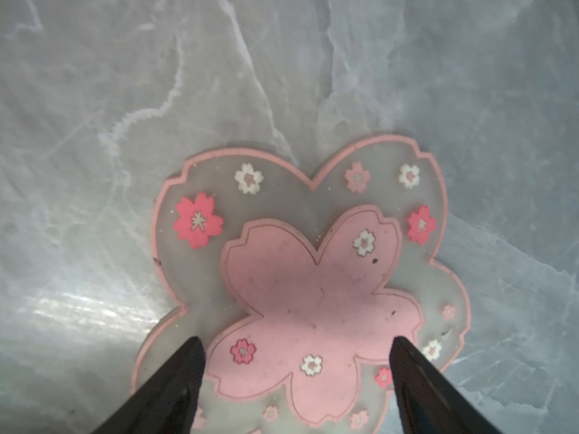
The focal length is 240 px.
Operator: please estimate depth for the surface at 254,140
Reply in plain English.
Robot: From the lens, the surface at 254,140 is about 3.5 in away.
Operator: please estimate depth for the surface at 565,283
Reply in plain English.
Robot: From the lens, the surface at 565,283 is about 5.2 in away.
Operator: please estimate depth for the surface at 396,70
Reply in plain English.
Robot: From the lens, the surface at 396,70 is about 3.6 in away.
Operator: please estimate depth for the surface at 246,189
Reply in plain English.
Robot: From the lens, the surface at 246,189 is about 3.6 in away.
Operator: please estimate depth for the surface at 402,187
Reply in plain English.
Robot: From the lens, the surface at 402,187 is about 4.0 in away.
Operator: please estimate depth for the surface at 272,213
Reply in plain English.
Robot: From the lens, the surface at 272,213 is about 3.7 in away.
